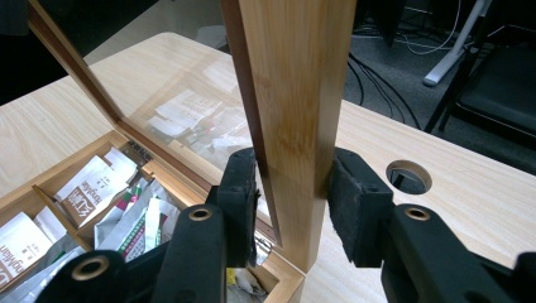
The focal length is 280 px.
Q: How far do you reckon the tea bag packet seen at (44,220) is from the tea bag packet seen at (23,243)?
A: 0.8 in
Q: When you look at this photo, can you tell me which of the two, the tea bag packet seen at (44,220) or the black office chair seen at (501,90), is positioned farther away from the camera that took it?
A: the black office chair
